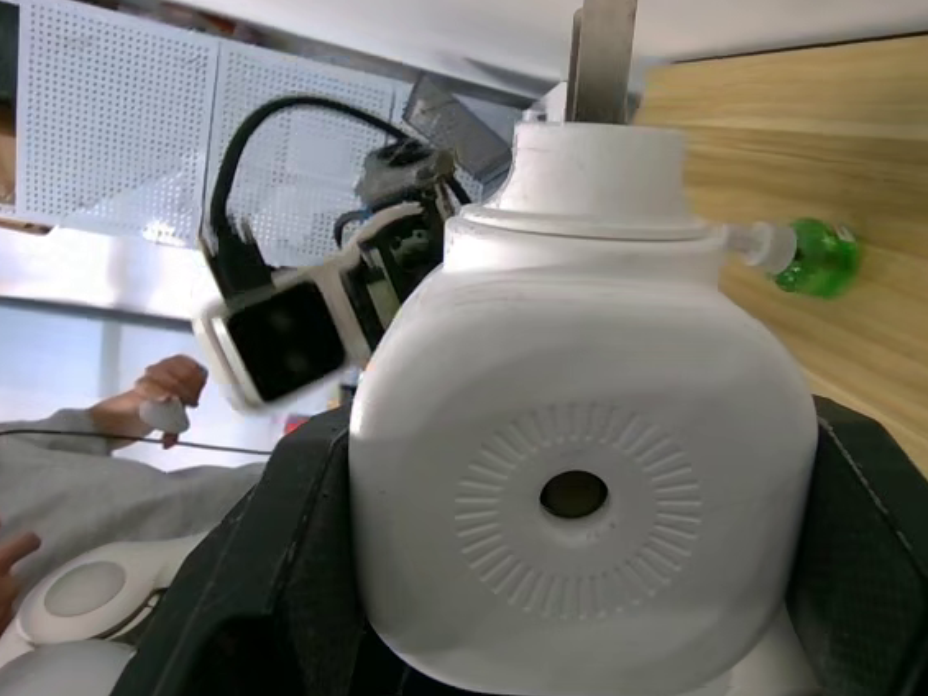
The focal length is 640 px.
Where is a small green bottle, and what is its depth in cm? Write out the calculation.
Pixel: (823, 270)
Edge pixels: (810, 295), (827, 223)
Span in the image = sqrt((827 - 810)**2 + (295 - 223)**2) = 74 px
Physical span ~ 4.2 cm
Depth = focal length * physical span / span in the image = 640 * 4.2 / 74 = 36.3 cm
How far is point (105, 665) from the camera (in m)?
0.246
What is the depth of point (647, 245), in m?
0.072
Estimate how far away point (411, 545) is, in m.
0.078
